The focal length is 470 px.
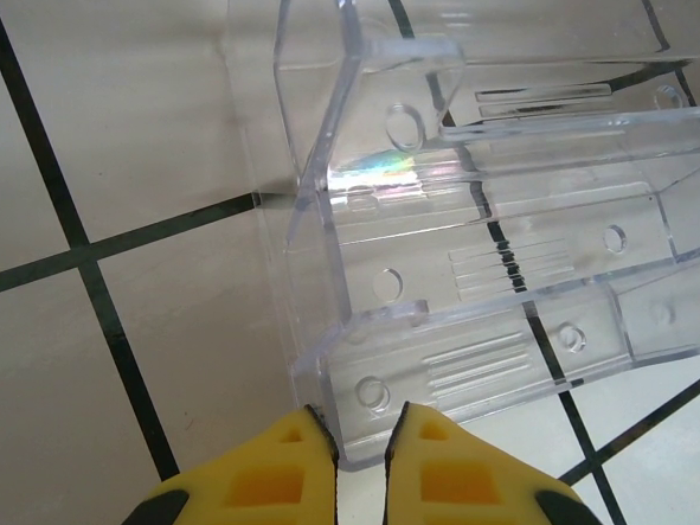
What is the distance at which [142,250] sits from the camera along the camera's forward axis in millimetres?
105

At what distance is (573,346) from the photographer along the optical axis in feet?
0.438

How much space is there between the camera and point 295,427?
0.084 metres

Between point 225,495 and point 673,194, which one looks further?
point 673,194

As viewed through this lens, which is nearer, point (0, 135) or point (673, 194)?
point (0, 135)

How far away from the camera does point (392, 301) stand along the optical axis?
0.393 feet

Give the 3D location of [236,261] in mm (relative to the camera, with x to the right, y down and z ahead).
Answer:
(-27, 0, 111)

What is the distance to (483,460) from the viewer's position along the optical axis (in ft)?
0.232

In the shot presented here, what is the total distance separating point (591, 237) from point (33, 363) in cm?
14.8

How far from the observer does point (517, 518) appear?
0.186 feet

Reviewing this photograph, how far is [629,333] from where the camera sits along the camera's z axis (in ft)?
0.459

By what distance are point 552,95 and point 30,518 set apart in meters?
0.173

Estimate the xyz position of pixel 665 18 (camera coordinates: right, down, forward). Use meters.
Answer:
(0.116, -0.090, 0.170)

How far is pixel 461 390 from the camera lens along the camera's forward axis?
4.78 inches

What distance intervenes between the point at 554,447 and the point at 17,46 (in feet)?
0.542

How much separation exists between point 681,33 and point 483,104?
0.318 ft

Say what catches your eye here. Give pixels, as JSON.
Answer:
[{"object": "clear tray", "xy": [475, 218]}]

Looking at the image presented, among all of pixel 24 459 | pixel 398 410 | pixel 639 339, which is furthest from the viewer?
pixel 639 339
